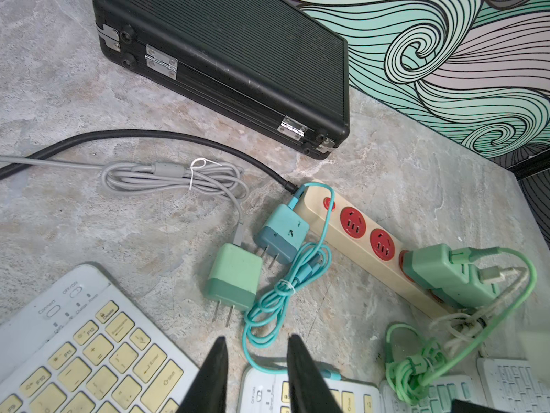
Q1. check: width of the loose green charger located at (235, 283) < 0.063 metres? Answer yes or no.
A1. Yes

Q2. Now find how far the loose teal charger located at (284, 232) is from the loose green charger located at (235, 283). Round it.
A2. ~0.07 metres

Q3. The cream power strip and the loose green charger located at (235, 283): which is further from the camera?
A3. The cream power strip

